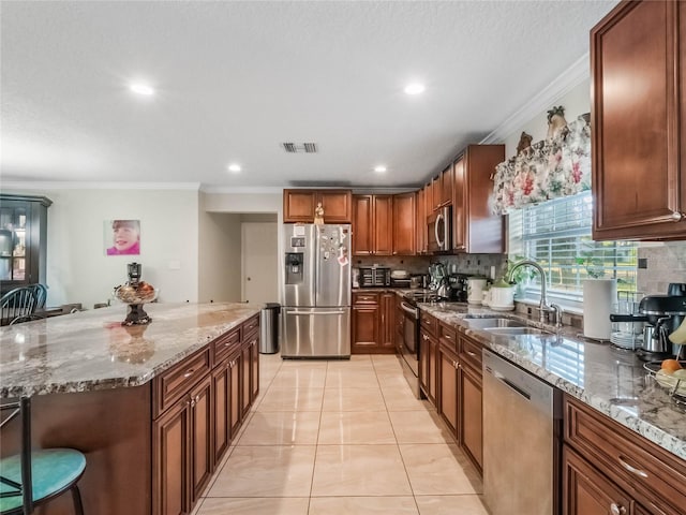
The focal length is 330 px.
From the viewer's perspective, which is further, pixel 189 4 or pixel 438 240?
pixel 438 240

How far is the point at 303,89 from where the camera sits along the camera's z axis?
216cm

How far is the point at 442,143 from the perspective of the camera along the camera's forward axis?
3156 millimetres

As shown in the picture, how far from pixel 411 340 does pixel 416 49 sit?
2599 mm

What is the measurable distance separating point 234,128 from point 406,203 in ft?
8.97

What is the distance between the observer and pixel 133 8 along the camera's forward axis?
1.46 m

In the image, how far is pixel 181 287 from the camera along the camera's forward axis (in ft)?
15.9

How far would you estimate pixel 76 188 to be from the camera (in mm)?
4758

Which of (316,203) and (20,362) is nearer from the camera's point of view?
(20,362)

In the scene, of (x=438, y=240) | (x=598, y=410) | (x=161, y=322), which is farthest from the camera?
(x=438, y=240)

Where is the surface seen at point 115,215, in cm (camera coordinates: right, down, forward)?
(-329, -61, 479)

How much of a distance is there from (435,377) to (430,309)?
1.76ft

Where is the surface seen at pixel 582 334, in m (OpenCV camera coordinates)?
(1.27, 0.41, 1.77)

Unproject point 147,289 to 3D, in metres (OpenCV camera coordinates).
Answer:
(-1.24, 0.20, 2.10)

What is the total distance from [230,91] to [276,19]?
0.80 m

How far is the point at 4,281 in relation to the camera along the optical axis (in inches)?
167

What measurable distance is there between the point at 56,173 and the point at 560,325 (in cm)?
565

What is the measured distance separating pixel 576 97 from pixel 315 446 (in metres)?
2.80

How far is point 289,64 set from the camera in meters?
1.88

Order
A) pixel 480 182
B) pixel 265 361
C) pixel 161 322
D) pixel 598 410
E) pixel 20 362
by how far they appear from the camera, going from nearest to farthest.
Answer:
pixel 598 410
pixel 20 362
pixel 161 322
pixel 480 182
pixel 265 361

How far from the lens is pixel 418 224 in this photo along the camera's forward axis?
15.3 feet

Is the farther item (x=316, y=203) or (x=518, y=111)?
(x=316, y=203)

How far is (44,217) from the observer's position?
4.57 m
